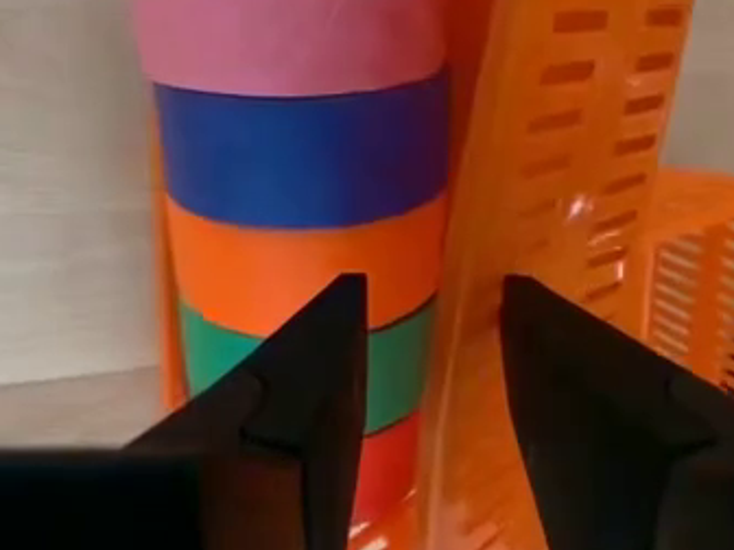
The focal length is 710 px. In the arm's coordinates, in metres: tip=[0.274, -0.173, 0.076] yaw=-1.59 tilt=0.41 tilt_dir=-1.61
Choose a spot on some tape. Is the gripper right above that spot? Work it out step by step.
Tape: pixel (289, 171)
Going straight down, the gripper lands at: (444, 309)
Gap right in the image ≈ -0.017 m
Gap up in the image ≈ 0.019 m
Image right, in the arm's axes = (cos(yaw), sin(yaw)) = (cos(-1.59), sin(-1.59)) = (-0.019, -1.000)
Image up, in the arm's axes = (-sin(yaw), cos(yaw)) = (1.000, -0.019)
Move = gap right × image right + gap up × image up = -0.017 × (-0.019, -1.000) + 0.019 × (1.000, -0.019) = (0.019, 0.017) m
New position = tip + move = (0.274, -0.173) + (0.019, 0.017) = (0.293, -0.156) m
Length of the move = √(0.019² + 0.017²) = 0.025 m
Lined up (within 0.02 m)? 0.025 ≥ 0.02, so no
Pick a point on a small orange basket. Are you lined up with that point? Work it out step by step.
Small orange basket: pixel (553, 81)
Going straight down, the gripper lands at: (444, 309)
Gap right in the image ≈ 0.016 m
Gap up in the image ≈ 0.034 m
Image right, in the arm's axes = (cos(yaw), sin(yaw)) = (cos(-1.59), sin(-1.59)) = (-0.019, -1.000)
Image up, in the arm's axes = (-sin(yaw), cos(yaw)) = (1.000, -0.019)
Move = gap right × image right + gap up × image up = 0.016 × (-0.019, -1.000) + 0.034 × (1.000, -0.019) = (0.034, -0.017) m
New position = tip + move = (0.274, -0.173) + (0.034, -0.017) = (0.308, -0.190) m
Length of the move = √(0.034² + (-0.017)²) = 0.038 m
Lined up (within 0.02 m)? 0.038 ≥ 0.02, so no
